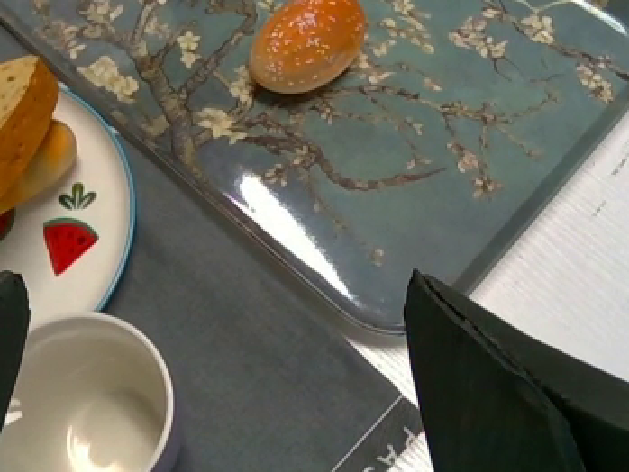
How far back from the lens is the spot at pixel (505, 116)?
approx. 46.4 cm

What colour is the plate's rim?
The plate's rim is blue.

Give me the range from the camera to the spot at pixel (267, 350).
approx. 38.9 cm

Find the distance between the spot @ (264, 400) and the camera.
approx. 38.0 cm

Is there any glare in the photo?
Yes, bright glare on the tray.

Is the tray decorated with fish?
No, the tray is decorated with blossoming branches.

